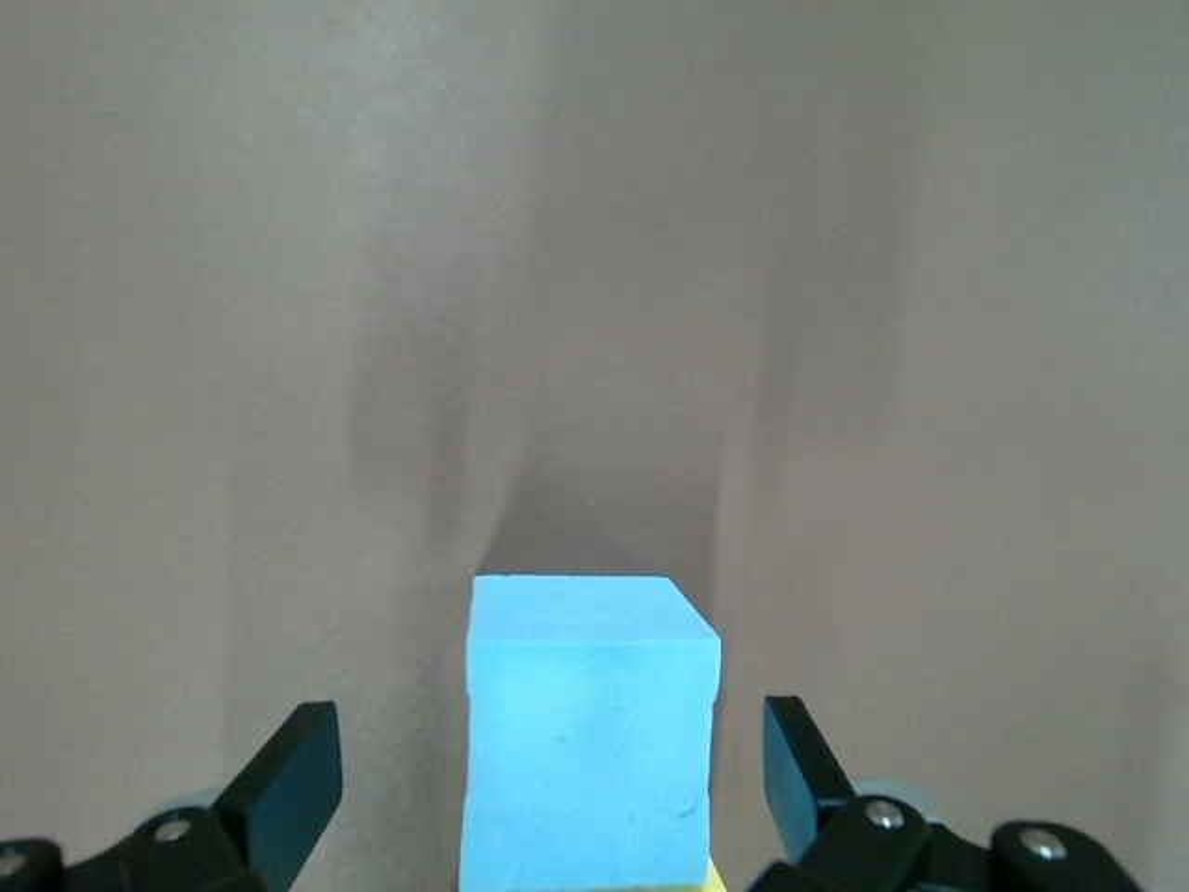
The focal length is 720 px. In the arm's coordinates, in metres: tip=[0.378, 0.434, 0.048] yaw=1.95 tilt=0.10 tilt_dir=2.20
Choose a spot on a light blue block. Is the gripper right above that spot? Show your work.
Light blue block: pixel (591, 669)
Spot straight below the gripper: (551, 710)
Offset right in the image ≈ 0.010 m
Offset up in the image ≈ 0.011 m
Image right, in the arm's axes = (cos(yaw), sin(yaw)) = (cos(1.95), sin(1.95)) = (-0.370, 0.929)
Image up, in the arm's axes = (-sin(yaw), cos(yaw)) = (-0.929, -0.370)
Move = offset right × image right + offset up × image up = 0.010 × (-0.370, 0.929) + 0.011 × (-0.929, -0.370) = (-0.014, 0.005) m
New position = tip + move = (0.378, 0.434) + (-0.014, 0.005) = (0.364, 0.439) m
Distance to move = √((-0.014)² + 0.005²) = 0.015 m
Lined up (within 0.02 m)? 0.015 < 0.02, so yes
